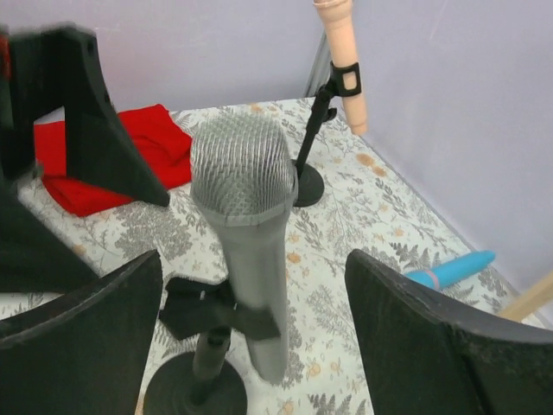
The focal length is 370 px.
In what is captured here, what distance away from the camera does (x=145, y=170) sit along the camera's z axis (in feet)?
0.809

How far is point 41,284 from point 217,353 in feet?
0.471

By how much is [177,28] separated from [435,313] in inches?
28.67

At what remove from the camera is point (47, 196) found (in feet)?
1.744

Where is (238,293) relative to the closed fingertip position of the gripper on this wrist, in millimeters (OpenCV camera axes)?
(-13, 30, 69)

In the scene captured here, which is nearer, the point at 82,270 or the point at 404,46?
the point at 82,270

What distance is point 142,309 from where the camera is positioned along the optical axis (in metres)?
0.121

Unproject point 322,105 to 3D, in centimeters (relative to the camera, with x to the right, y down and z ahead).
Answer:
(6.7, -15.1, 55.7)

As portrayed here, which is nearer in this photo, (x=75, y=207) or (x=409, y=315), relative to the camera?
(x=409, y=315)

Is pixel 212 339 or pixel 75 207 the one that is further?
pixel 75 207

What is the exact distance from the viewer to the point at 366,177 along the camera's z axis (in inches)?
29.32

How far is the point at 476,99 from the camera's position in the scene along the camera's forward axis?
24.85 inches

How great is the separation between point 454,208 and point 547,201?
0.153 m

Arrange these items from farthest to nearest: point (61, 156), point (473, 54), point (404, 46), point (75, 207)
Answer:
point (404, 46), point (473, 54), point (61, 156), point (75, 207)

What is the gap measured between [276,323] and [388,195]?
21.39 inches

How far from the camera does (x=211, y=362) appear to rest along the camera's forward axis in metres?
0.286

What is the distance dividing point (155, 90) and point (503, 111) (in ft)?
2.037

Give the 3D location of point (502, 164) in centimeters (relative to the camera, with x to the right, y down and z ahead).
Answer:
(36.2, -6.8, 61.9)

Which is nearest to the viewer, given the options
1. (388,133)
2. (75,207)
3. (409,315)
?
(409,315)

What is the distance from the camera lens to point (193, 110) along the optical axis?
0.770 metres

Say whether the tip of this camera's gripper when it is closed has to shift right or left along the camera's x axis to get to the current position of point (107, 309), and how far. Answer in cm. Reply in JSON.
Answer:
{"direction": "left", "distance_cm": 3.4}

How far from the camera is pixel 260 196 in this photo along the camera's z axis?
154 mm

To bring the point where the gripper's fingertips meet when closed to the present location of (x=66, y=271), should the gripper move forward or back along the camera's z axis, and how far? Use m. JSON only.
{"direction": "forward", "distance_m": 0.021}

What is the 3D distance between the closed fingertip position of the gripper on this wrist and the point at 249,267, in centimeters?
4.6

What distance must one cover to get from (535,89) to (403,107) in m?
0.232

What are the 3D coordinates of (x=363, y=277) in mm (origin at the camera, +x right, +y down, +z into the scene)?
(29, 23, 127)

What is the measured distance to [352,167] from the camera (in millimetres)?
758
